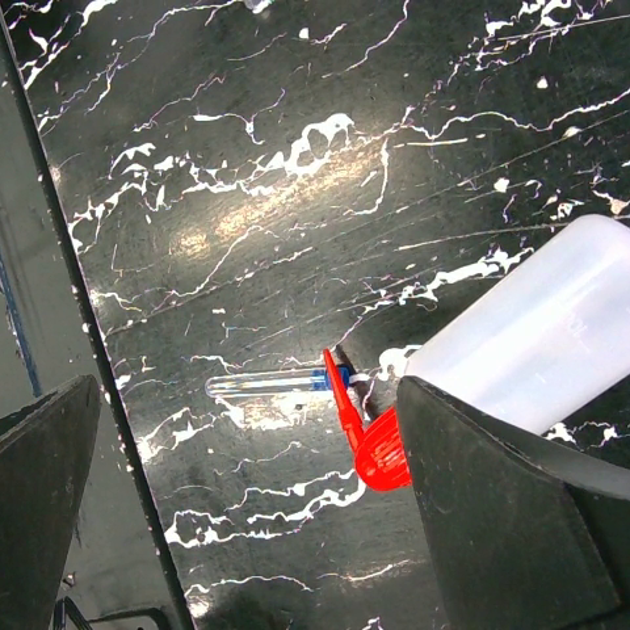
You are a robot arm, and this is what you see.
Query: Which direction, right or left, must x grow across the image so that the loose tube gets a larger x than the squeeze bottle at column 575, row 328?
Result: left
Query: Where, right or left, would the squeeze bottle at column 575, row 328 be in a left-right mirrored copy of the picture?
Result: left
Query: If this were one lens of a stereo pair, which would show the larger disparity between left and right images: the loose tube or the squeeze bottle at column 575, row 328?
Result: the squeeze bottle
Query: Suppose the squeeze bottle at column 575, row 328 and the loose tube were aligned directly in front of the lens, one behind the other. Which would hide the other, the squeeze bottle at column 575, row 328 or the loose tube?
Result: the squeeze bottle
